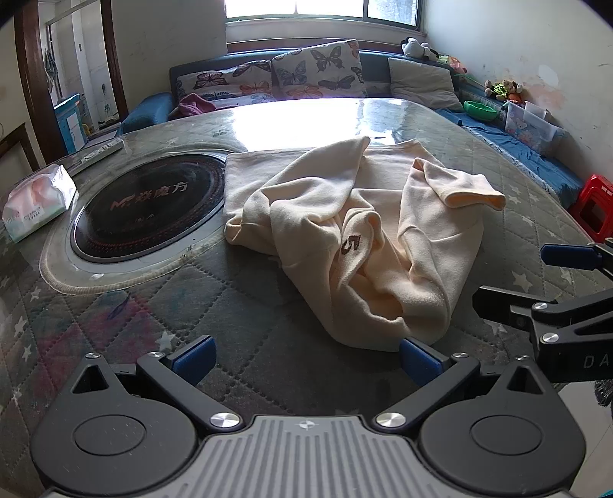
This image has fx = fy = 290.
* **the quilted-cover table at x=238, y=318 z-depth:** 8 in
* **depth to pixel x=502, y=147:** 50 in
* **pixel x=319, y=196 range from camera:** 9 in
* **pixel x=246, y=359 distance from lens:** 7 in
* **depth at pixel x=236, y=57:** 56 in
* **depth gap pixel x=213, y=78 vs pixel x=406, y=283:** 47 in
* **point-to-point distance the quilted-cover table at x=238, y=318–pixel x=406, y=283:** 5 in
